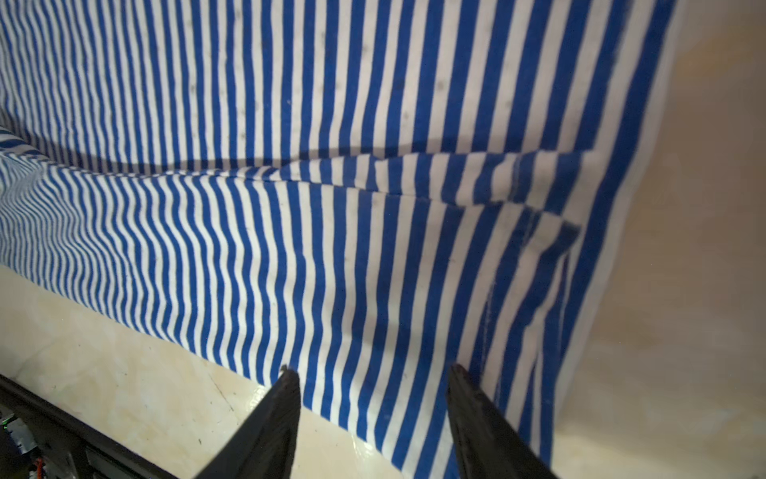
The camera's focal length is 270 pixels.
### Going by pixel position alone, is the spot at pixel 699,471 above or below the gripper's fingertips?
Below.

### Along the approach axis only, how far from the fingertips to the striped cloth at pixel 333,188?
3.5 cm.

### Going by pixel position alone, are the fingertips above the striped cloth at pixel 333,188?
No.

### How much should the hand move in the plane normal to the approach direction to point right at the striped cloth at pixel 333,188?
Left by 1.4 cm / up by 5.5 cm.

